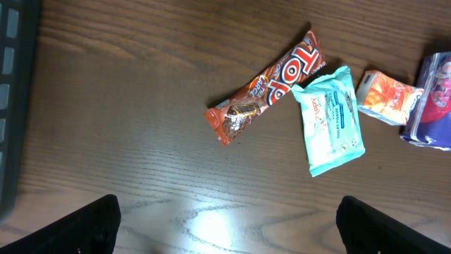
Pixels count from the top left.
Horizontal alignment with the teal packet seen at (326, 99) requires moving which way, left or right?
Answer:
Right.
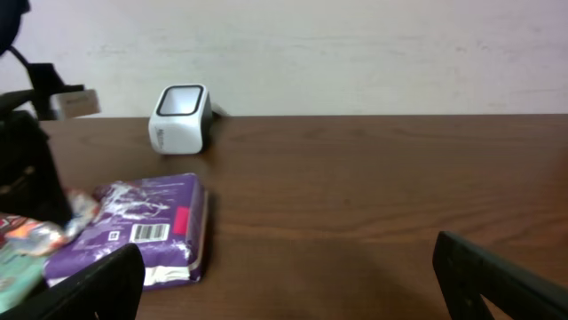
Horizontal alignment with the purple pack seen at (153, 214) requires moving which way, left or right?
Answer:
Left.
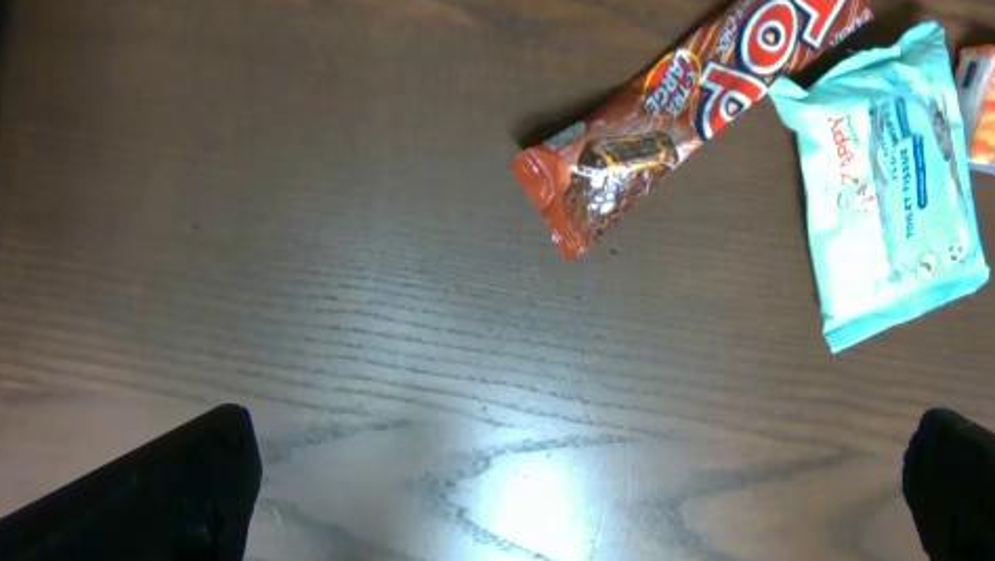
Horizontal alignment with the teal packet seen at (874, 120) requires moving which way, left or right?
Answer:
Right.
